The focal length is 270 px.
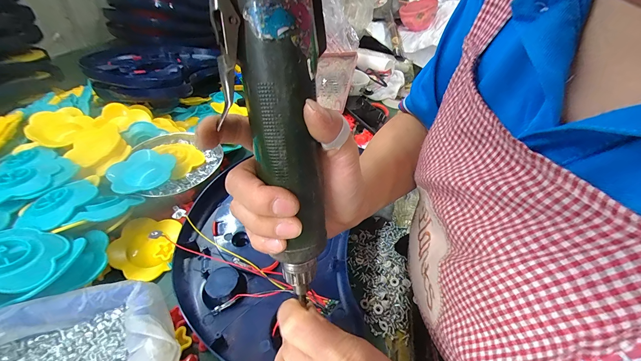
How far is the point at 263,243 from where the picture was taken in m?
0.169

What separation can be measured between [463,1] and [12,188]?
0.519 m

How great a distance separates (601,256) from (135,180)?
1.375 feet

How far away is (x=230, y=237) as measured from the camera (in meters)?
0.324

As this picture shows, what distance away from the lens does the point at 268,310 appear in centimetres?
26.3

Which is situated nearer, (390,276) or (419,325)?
(419,325)

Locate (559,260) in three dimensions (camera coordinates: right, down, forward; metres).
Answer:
(0.108, 0.036, 0.123)

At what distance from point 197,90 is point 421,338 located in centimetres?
64.3

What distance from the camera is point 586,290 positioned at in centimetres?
11.3

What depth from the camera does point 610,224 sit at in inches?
4.40

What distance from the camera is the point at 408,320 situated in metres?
0.296

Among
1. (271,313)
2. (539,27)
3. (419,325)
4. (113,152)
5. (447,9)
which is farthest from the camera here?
(447,9)

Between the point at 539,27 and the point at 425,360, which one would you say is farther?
the point at 425,360

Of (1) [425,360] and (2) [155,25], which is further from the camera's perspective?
(2) [155,25]

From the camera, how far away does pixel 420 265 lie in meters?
0.253

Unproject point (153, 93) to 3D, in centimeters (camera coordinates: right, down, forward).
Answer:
(-26.9, -14.0, 44.2)

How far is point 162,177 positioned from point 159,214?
0.163 feet

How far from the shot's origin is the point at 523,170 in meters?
0.150

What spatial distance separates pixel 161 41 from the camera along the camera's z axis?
67.2 cm

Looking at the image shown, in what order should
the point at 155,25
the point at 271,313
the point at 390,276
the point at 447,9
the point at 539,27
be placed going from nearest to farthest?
1. the point at 539,27
2. the point at 271,313
3. the point at 390,276
4. the point at 155,25
5. the point at 447,9

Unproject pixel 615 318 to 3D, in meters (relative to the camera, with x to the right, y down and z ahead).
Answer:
(0.113, 0.053, 0.105)

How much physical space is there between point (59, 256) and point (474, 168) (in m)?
0.362

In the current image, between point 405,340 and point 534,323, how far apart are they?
18.2cm
